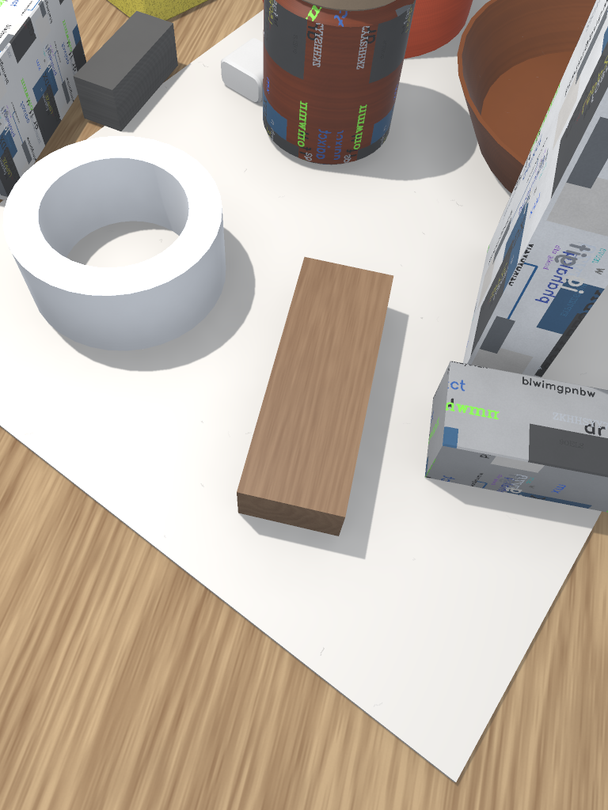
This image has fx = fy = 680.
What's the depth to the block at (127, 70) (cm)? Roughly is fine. 43 cm or so.
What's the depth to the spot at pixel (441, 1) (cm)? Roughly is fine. 47 cm or so.
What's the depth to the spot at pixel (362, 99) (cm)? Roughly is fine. 40 cm or so.
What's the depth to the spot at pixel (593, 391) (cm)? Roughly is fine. 33 cm or so.
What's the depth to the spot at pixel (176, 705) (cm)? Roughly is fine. 29 cm or so.
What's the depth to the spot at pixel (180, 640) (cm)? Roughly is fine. 30 cm or so.
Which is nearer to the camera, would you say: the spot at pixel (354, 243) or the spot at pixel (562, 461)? The spot at pixel (562, 461) is nearer the lens.
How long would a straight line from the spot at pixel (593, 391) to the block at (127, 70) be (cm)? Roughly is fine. Just about 34 cm.
